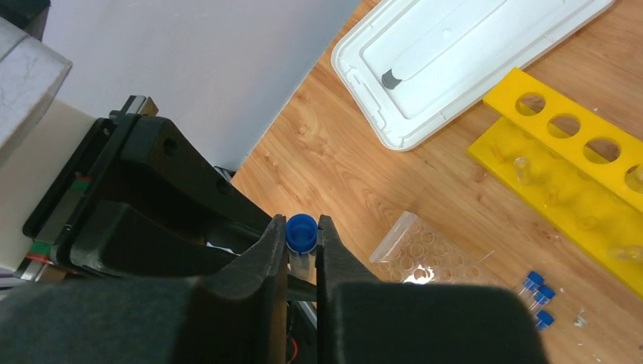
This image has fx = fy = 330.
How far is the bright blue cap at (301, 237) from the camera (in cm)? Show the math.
Actual size ≈ 1.5 cm
Edge pixels: (301, 214), (301, 253)
Size in the image = 253 − 214 = 39 px
Distance = focal length × actual size ÷ size in the image = 330 × 1.5 ÷ 39 = 12.7 cm
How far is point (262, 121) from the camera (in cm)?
63.6
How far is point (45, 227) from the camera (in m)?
0.103
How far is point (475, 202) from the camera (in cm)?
37.1
